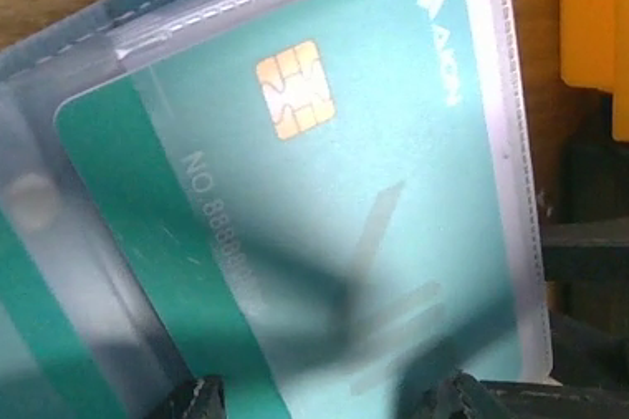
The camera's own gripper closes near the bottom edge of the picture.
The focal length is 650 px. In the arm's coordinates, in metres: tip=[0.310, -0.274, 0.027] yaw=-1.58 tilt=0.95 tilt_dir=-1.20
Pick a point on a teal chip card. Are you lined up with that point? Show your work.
Teal chip card: at (288, 176)
Going straight down, the gripper lands at: (291, 403)
Gap right in the image ≈ -0.006 m
Gap up in the image ≈ 0.036 m
Image right, in the arm's axes = (cos(yaw), sin(yaw)) = (cos(-1.58), sin(-1.58)) = (-0.009, -1.000)
Image up, in the arm's axes = (-sin(yaw), cos(yaw)) = (1.000, -0.009)
Move = gap right × image right + gap up × image up = -0.006 × (-0.009, -1.000) + 0.036 × (1.000, -0.009) = (0.036, 0.006) m
New position = tip + move = (0.310, -0.274) + (0.036, 0.006) = (0.346, -0.268) m
Length of the move = √(0.036² + 0.006²) = 0.036 m
Lined up (within 0.02 m)? 0.036 ≥ 0.02, so no
